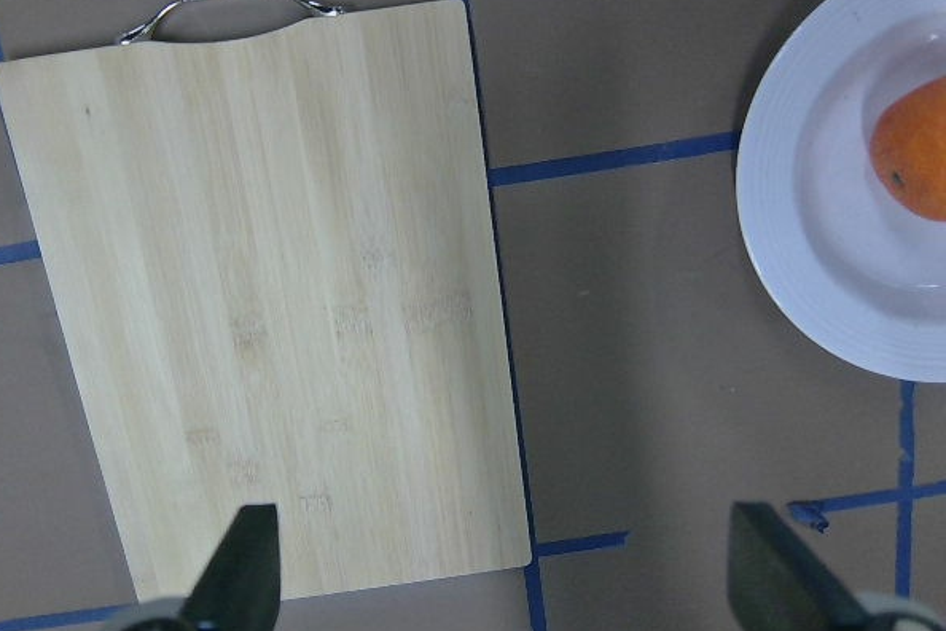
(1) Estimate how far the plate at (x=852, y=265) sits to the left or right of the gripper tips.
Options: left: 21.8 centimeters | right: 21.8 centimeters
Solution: right: 21.8 centimeters
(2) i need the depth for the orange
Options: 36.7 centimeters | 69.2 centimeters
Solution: 36.7 centimeters
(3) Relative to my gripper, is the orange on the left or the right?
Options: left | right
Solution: right
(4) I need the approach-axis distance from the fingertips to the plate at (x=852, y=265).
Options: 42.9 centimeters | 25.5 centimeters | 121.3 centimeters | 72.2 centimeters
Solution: 25.5 centimeters
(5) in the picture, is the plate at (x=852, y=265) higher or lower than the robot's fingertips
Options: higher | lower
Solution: higher
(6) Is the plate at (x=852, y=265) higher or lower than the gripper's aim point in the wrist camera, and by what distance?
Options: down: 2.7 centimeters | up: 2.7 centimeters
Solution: up: 2.7 centimeters
